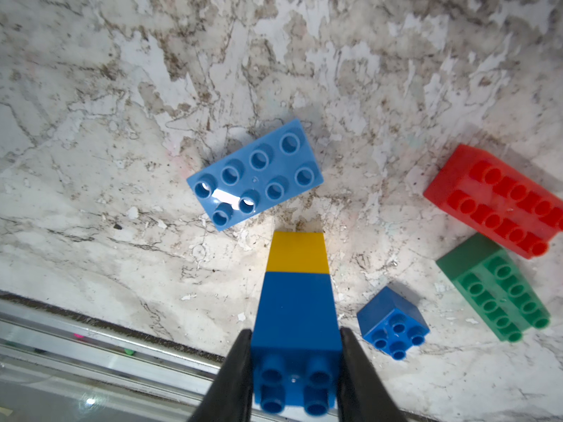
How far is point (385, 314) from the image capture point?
15.1 centimetres

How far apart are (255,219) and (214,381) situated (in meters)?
0.09

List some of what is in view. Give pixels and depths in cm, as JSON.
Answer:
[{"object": "blue block", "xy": [296, 293], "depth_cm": 10.2}, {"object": "desk", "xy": [95, 109], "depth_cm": 13.0}]

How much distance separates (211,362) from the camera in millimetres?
202

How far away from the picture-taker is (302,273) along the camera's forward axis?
0.12 metres

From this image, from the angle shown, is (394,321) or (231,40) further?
(394,321)

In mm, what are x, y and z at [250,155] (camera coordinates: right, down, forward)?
(-15, -25, 115)

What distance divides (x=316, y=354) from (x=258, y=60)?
0.12 meters

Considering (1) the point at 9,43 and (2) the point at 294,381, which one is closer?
(2) the point at 294,381

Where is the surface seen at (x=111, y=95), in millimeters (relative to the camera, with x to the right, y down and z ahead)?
(-89, -57, 127)

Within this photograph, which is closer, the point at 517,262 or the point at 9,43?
the point at 9,43

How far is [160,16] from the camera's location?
0.11m

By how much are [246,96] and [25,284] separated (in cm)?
21.2

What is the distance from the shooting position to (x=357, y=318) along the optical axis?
17.0 centimetres

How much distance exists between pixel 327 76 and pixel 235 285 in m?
0.14

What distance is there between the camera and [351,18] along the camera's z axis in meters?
0.11

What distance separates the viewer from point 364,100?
0.393 ft

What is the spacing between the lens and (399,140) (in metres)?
0.13
